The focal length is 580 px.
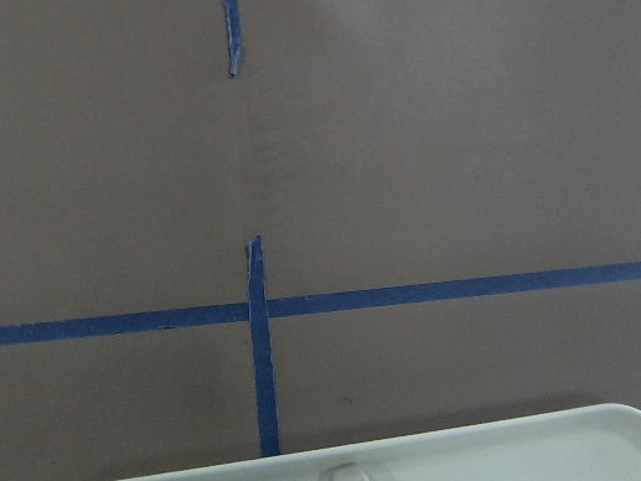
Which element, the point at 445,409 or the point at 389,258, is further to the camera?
the point at 389,258

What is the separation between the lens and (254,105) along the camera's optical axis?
1.128 feet

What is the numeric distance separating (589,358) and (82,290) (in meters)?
0.269

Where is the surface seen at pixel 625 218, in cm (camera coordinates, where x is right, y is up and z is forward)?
(17.9, 1.3, 33.7)

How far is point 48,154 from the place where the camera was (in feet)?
1.062

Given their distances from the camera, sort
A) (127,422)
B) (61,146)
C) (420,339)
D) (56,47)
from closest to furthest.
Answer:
(127,422)
(420,339)
(61,146)
(56,47)

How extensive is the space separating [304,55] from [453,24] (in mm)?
102

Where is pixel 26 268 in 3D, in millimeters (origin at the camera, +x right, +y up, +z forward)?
(-153, -14, 301)

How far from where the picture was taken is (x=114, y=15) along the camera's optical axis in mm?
359

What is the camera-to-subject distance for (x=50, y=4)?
358 millimetres

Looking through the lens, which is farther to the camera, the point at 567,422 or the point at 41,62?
the point at 41,62

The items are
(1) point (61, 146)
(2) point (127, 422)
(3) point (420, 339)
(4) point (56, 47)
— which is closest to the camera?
(2) point (127, 422)

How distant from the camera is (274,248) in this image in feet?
1.032

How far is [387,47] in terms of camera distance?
1.200ft

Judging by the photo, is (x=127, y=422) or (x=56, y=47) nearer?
(x=127, y=422)

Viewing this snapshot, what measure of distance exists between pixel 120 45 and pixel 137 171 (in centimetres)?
8.7

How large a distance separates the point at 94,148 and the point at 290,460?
0.658ft

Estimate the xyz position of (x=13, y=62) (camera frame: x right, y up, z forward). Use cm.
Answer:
(-18.2, 10.6, 34.2)

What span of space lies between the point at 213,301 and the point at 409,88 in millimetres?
177

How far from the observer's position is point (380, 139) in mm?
343

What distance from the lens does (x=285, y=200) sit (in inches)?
12.78

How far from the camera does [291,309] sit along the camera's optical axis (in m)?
0.304
